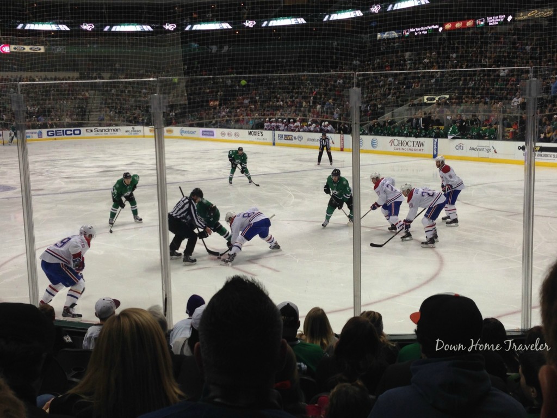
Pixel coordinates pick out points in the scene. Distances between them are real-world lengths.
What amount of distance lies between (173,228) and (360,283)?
3.87 m

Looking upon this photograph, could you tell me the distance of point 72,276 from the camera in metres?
5.99

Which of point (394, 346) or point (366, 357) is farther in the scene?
point (394, 346)

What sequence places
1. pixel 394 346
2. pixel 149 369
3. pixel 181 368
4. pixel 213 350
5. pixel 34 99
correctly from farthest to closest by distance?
pixel 34 99 → pixel 394 346 → pixel 181 368 → pixel 149 369 → pixel 213 350

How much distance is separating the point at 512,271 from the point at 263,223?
10.2 feet

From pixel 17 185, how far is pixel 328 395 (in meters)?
14.0

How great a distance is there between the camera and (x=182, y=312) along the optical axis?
600cm

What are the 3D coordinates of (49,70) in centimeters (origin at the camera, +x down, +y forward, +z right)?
(-254, 1105, -421)

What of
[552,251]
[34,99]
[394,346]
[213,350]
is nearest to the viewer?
[213,350]

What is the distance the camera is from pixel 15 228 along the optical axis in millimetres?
10008

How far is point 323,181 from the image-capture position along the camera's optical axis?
46.8ft

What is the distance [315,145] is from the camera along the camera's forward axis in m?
21.0

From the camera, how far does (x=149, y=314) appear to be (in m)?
2.01

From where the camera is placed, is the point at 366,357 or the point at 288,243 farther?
the point at 288,243

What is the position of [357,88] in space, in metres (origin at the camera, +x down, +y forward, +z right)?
(-0.90, 4.50, 0.59)

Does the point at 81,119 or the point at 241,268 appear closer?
the point at 81,119

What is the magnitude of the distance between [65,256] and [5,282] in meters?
1.66

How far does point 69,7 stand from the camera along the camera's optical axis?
17562 millimetres

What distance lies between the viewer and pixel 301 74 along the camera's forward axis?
16.1 ft

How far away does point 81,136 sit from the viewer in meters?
20.6

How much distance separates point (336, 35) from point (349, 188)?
10.00 m

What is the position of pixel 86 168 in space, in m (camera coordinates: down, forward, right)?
(-1.13, 16.97, -5.42)

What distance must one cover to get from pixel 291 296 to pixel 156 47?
7.83 metres
